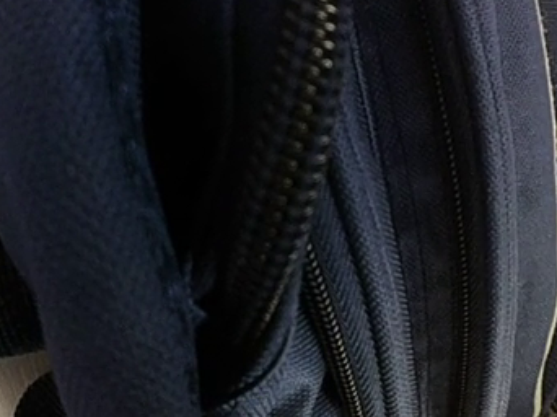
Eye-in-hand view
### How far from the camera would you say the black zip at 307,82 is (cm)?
Approx. 6.4 cm

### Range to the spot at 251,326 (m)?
Approx. 0.072 m

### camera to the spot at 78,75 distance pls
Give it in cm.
Approx. 5.7 cm

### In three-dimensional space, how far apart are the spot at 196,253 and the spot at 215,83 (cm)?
Approx. 2.2 cm

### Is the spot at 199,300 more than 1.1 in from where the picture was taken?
Yes

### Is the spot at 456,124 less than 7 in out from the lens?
Yes

